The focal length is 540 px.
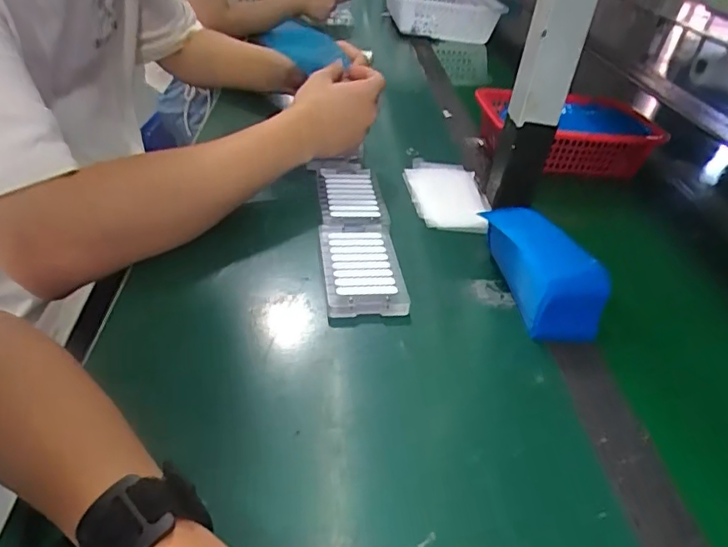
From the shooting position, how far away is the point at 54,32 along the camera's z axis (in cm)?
52.8

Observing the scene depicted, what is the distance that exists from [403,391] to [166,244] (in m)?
0.24

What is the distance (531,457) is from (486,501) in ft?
0.15

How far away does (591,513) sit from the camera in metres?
0.32

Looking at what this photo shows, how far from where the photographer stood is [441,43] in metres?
1.22

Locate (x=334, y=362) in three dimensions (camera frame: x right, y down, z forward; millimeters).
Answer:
(-22, 67, 405)

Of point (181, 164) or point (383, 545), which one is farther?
point (181, 164)

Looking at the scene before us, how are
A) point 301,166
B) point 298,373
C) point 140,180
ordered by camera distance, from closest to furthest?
point 298,373 < point 140,180 < point 301,166

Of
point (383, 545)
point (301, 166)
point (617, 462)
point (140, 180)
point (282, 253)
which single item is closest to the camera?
point (383, 545)

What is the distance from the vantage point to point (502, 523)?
31.1cm

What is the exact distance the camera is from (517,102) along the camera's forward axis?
548mm

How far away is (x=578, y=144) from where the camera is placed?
681 mm

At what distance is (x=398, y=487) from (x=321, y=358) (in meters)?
0.12

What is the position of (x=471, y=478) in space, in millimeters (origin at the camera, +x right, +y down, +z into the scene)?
(66, 126, 332)

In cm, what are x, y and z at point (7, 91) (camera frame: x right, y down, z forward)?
(-26.1, -13.4, 39.6)

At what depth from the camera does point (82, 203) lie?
16.46 inches

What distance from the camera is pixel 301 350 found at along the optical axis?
41.4cm

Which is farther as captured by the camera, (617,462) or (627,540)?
(617,462)

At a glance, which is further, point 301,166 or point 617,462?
point 301,166

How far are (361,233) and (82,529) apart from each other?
1.123ft

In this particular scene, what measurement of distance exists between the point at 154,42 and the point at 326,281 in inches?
19.02

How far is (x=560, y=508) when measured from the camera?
0.32 meters

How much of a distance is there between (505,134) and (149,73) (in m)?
0.74
